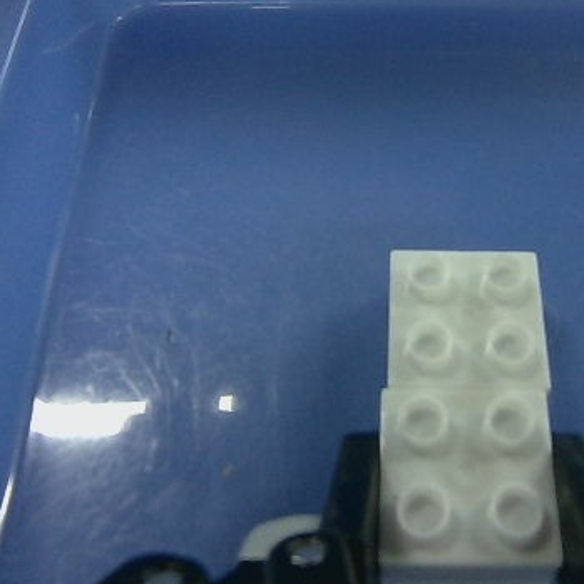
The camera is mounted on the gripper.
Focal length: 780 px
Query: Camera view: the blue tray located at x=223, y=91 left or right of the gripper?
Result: I'm going with left.
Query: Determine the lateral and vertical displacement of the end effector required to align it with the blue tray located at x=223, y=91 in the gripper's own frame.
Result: Shift 0.064 m left and 0.083 m up.
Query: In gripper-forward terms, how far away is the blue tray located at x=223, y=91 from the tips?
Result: About 0.073 m along the axis.
